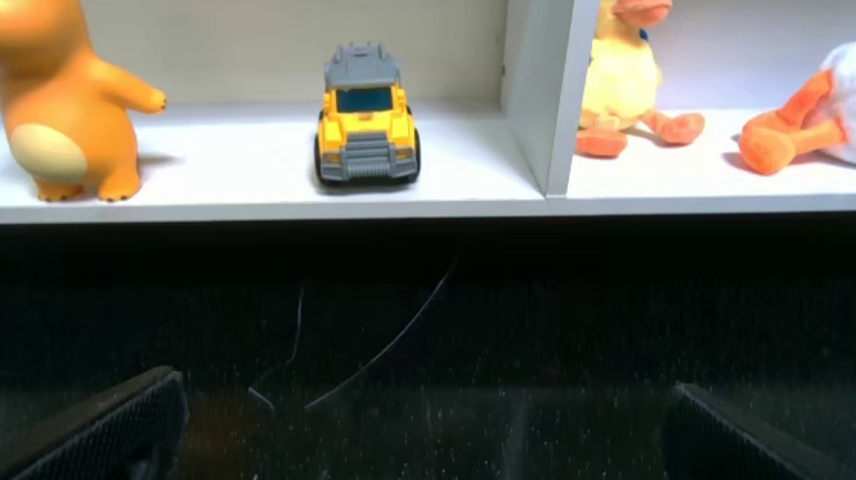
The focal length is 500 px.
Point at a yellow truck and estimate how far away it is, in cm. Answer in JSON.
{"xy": [368, 146], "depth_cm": 28.2}
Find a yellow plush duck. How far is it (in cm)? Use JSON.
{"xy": [625, 78], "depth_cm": 33.4}
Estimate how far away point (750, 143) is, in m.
0.303
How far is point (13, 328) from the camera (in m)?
0.354
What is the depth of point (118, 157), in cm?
30.3
